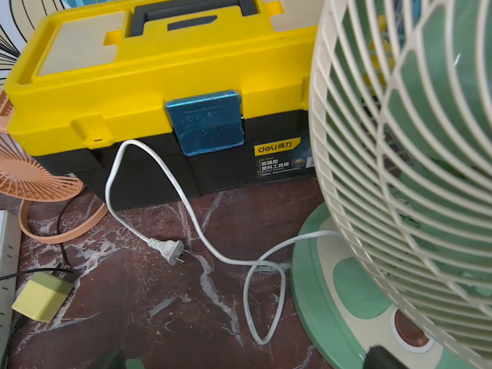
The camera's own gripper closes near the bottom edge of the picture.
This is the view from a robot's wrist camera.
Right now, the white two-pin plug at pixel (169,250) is twenty-three centimetres from the gripper tips.
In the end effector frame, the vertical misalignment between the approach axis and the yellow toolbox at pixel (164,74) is nine centimetres up.
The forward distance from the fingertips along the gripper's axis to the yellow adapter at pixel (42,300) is fifteen centimetres.
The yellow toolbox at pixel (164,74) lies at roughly twenty-one centimetres from the camera.
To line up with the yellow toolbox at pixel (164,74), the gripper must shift left.
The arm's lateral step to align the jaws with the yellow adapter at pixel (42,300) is twenty-three centimetres to the left.
